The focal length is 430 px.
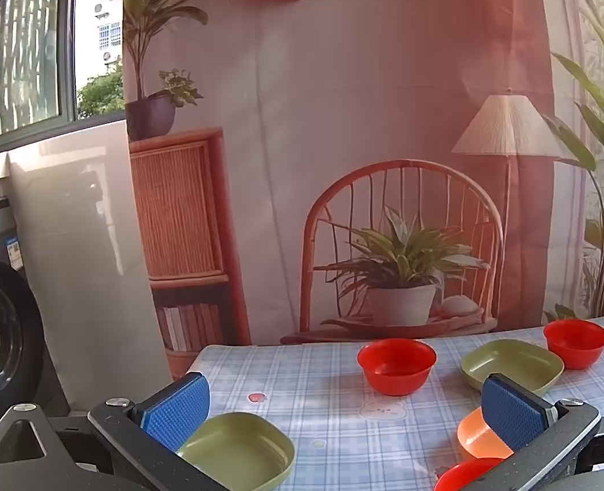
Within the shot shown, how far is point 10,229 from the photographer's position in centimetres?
120.4

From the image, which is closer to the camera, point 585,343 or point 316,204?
point 585,343

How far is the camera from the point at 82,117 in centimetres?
132.3

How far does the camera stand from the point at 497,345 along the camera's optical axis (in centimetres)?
63.8

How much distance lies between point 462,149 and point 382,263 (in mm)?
276

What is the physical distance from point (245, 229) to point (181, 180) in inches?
6.29

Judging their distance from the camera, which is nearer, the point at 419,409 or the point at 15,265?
the point at 419,409

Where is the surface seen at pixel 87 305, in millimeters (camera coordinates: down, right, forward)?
(190, -732, 1320)

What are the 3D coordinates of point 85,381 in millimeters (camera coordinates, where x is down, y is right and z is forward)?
(487, -823, 1401)

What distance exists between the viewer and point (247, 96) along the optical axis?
773 mm

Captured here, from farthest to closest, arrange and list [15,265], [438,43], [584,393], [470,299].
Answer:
[15,265], [470,299], [438,43], [584,393]

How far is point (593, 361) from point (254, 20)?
0.842 m

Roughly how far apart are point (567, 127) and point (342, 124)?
468 millimetres

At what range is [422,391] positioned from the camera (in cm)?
59.3

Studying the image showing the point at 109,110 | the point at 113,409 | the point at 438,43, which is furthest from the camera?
the point at 109,110

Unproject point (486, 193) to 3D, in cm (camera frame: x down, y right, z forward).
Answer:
(-10.7, 36.1, 79.0)

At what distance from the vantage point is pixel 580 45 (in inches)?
27.09

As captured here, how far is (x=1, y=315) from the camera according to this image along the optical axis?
1144 millimetres

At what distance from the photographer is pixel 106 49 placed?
4.310 feet

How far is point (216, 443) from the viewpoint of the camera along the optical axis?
20.07 inches

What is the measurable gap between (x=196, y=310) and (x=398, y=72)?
623mm

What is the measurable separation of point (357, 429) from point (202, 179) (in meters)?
0.537
